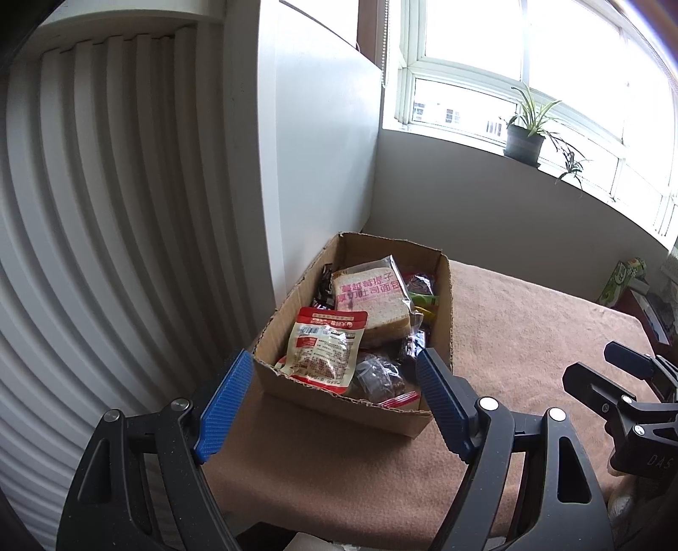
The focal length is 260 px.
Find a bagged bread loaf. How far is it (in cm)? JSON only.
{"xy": [373, 288], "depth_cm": 30.1}
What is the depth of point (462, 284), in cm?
40.1
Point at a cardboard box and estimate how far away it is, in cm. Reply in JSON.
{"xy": [347, 249], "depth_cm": 40.7}
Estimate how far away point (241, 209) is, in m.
0.261
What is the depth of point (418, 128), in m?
1.232
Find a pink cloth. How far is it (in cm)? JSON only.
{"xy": [295, 467], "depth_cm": 18.3}
